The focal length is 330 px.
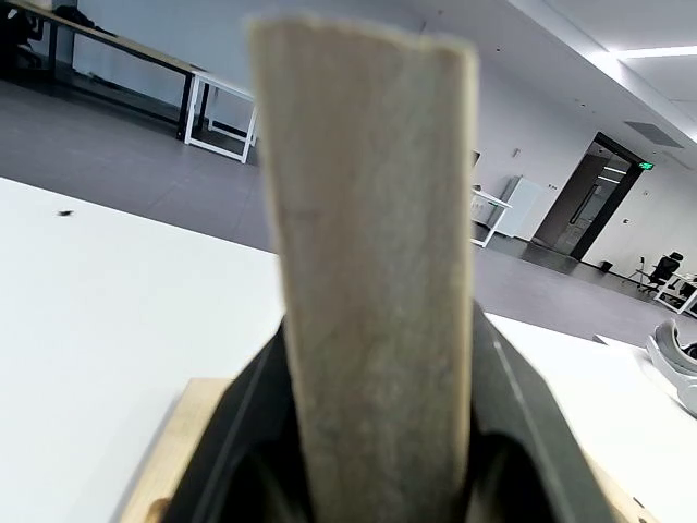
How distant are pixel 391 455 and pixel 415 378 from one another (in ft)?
0.047

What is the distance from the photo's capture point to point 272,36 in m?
0.043

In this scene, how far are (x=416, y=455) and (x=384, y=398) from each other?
1.2 cm

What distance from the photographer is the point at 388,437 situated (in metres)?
0.056

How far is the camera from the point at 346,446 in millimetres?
56

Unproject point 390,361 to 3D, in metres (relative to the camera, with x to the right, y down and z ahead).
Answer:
(0.005, 0.013, 0.054)

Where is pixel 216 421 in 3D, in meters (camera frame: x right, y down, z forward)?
(-0.026, 0.026, 0.059)

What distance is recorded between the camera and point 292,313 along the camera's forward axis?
53mm

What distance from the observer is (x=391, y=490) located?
0.188 ft

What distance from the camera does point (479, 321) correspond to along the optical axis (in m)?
0.069

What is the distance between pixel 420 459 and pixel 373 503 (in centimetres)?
1.2

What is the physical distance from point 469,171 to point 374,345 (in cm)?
3.1

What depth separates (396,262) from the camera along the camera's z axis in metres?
0.051

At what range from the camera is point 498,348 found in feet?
0.214

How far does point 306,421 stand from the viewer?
0.056 metres

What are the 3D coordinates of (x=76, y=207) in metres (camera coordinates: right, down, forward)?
(-0.368, -0.092, 0.424)
